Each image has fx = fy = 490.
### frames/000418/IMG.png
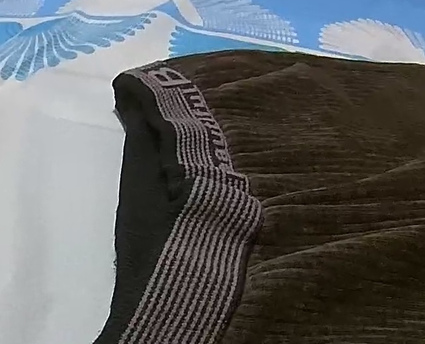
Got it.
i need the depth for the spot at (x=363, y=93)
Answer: 369 mm.
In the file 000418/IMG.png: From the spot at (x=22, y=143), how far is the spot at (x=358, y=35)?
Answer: 408 mm.
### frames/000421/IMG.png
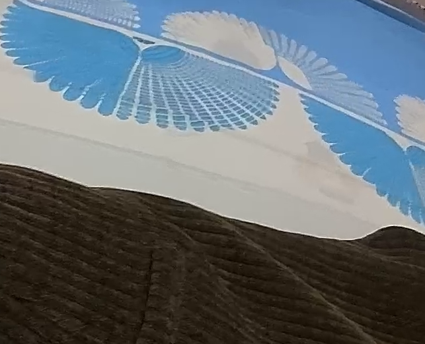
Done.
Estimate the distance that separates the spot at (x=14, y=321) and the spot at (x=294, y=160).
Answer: 291 mm.
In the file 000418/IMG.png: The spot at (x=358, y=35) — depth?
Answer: 550 mm.
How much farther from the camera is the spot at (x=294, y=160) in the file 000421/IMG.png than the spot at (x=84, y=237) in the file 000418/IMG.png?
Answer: 149 mm.
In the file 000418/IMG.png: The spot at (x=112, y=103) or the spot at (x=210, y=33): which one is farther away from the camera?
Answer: The spot at (x=210, y=33).
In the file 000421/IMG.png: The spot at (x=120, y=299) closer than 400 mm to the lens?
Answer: Yes.
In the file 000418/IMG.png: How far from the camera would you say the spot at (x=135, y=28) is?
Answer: 485 mm.
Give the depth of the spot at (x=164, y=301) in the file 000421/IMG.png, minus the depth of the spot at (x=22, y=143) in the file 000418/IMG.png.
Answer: -126 mm.
